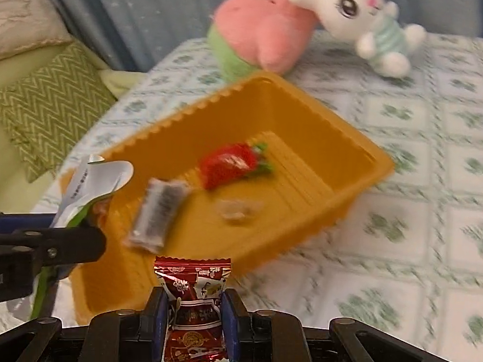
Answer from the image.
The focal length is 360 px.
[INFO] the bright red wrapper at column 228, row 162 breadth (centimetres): 3.8
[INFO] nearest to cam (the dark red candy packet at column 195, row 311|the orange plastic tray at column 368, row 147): dark red candy packet
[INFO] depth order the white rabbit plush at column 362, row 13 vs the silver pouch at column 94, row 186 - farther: white rabbit plush
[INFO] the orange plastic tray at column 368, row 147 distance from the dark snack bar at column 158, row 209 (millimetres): 209
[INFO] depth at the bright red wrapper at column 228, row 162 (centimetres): 36.4
